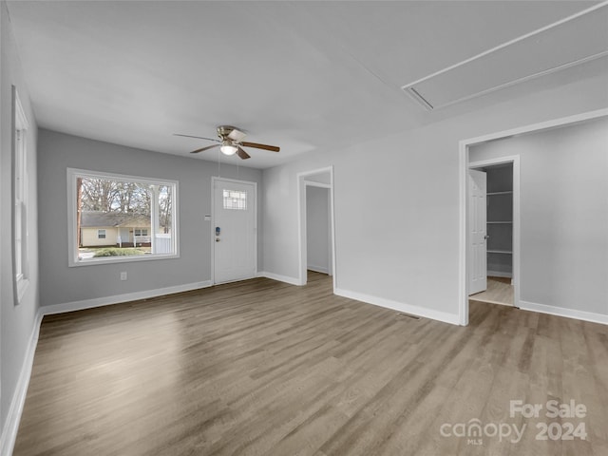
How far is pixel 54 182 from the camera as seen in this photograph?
12.1 ft

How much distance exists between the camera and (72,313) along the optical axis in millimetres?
3648

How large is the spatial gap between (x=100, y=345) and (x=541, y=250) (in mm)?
5570

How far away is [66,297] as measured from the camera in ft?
12.3

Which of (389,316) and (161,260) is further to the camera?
(161,260)

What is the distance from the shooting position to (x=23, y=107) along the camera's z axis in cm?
225

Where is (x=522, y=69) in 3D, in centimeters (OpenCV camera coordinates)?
(182, -132, 218)

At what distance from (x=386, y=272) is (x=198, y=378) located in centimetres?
278

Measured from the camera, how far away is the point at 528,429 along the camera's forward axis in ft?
5.19

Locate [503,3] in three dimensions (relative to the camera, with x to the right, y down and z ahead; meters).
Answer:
(1.16, -1.31, 1.53)

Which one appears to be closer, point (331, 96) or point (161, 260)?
point (331, 96)

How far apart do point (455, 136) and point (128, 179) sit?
491cm

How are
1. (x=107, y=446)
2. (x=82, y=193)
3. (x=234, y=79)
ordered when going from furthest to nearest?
1. (x=82, y=193)
2. (x=234, y=79)
3. (x=107, y=446)

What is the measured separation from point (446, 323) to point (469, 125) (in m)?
2.37

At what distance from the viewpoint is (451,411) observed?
172 centimetres

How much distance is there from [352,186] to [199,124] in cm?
243

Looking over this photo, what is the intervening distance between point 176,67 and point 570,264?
16.5 feet

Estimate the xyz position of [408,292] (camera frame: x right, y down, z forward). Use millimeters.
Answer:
(1451, 886, 3625)

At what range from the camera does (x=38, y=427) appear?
5.26 feet

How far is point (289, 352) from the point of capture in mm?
2523

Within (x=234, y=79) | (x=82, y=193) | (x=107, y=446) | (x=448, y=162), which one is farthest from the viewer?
(x=82, y=193)

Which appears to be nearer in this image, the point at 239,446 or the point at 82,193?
the point at 239,446

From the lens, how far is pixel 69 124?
3.40 metres
